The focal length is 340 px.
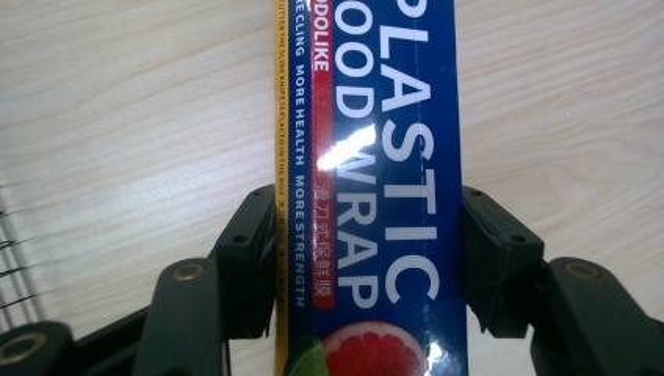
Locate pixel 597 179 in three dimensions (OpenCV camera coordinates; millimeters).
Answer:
(146, -5, 185)

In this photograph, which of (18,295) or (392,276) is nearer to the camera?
(392,276)

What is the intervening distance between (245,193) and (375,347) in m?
0.107

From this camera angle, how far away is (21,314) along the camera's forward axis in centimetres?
15.5

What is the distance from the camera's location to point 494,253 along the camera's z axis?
2.92 inches

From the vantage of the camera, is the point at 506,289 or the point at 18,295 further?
the point at 18,295

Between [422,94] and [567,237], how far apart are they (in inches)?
5.77

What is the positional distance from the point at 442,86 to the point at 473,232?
1.60 inches

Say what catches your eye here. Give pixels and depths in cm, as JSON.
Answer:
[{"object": "plastic wrap box", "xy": [376, 157], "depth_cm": 8.7}]

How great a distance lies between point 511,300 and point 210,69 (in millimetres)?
156

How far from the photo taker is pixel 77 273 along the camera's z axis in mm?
157

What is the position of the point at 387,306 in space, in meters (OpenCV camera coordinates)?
(0.013, 0.028, 0.081)

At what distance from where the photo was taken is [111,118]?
15.9 centimetres

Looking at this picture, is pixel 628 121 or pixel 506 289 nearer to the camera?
pixel 506 289

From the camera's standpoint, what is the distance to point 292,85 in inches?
3.56

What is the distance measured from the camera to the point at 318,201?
8.3 cm

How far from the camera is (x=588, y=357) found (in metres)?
0.050

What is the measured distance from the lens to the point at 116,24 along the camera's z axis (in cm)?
15.9
